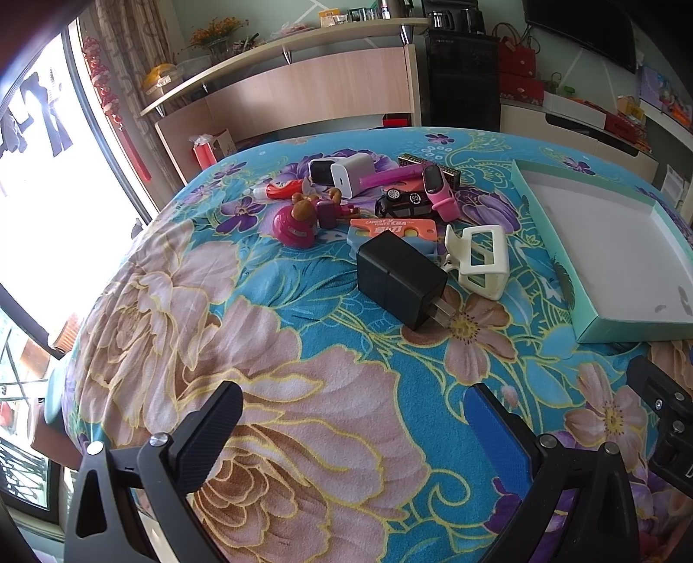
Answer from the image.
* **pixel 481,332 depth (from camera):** 157 millimeters
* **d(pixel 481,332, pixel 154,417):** 251 millimeters
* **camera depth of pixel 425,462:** 118 millimeters
